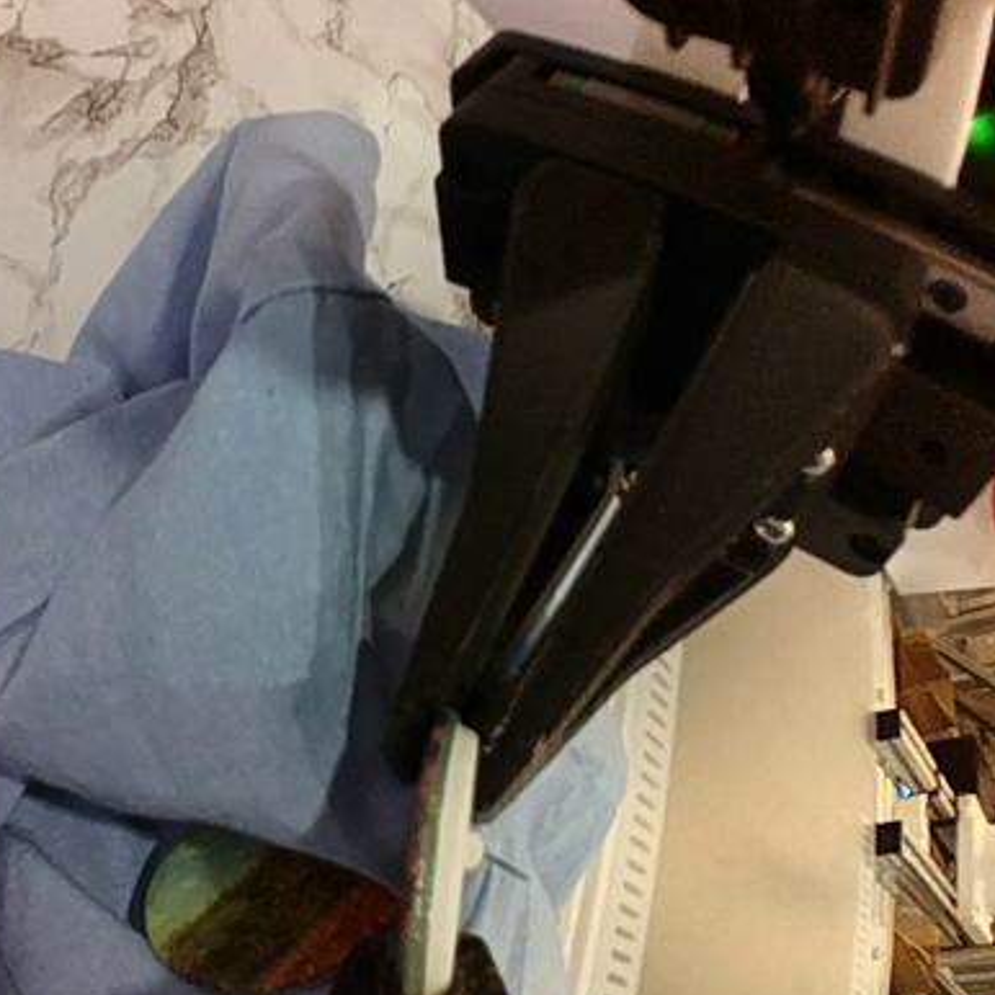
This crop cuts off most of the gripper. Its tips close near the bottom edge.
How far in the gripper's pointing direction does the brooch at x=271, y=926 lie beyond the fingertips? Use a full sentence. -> In the gripper's forward direction, the gap from the tips to the brooch at x=271, y=926 measures 0.4 inches.
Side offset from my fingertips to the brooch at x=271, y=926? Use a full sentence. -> To be in line with the brooch at x=271, y=926, the fingertips should slide 0.7 inches left.
